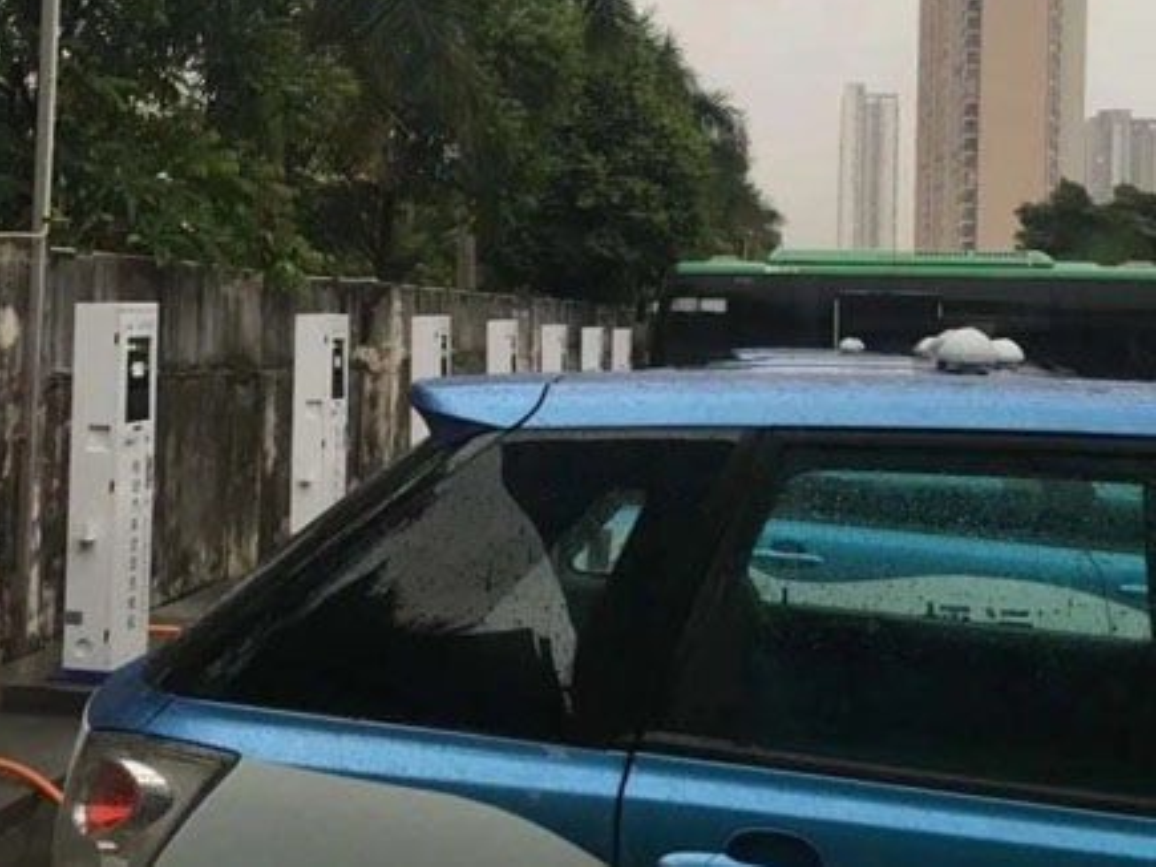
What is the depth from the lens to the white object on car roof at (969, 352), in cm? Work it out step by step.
Edges: (913, 351), (1025, 355)
Real span across the view: about 19.8 cm
Apparent span = sqrt((1025 - 913)^2 + (355 - 351)^2) = 112 px
Focal length: about 1730 px
Distance from the camera = focal length * real span / apparent span = 1730 * 19.8 / 112 = 305.8 cm
